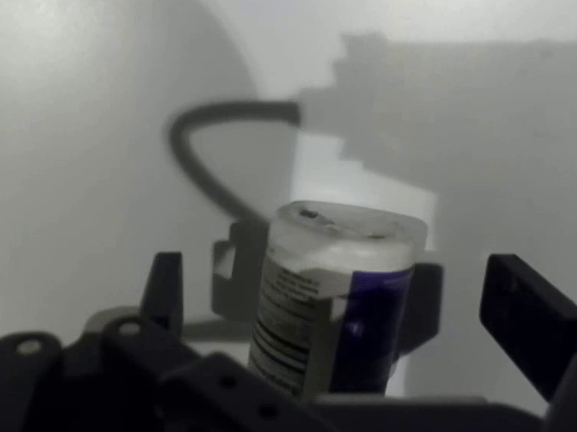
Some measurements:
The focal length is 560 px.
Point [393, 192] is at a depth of 21 centimeters.
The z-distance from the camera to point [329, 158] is 20 centimeters.
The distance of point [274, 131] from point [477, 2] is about 8 centimeters.
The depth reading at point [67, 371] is 11 centimeters.
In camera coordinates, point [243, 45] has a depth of 19 centimeters.
